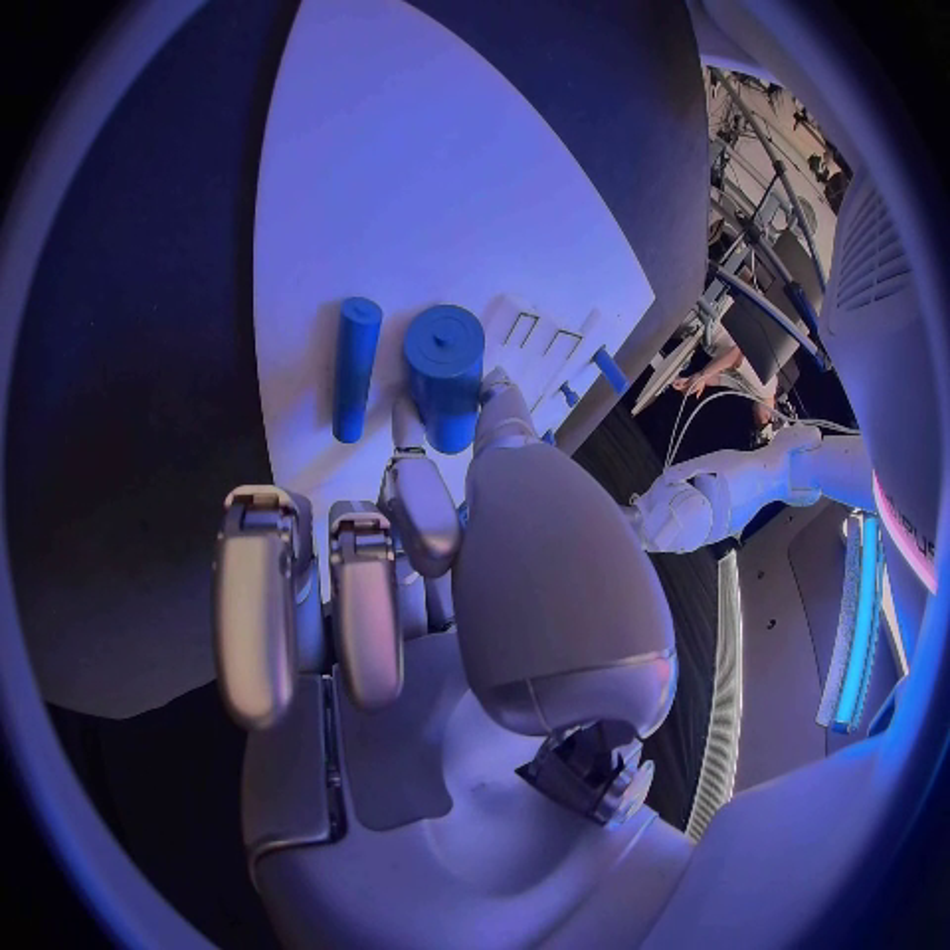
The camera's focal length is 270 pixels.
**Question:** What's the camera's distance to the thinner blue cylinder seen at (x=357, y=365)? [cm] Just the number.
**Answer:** 8.5

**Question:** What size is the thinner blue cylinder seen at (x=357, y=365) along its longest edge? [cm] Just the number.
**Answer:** 5.0

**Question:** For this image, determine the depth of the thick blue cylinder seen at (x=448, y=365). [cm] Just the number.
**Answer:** 9.7

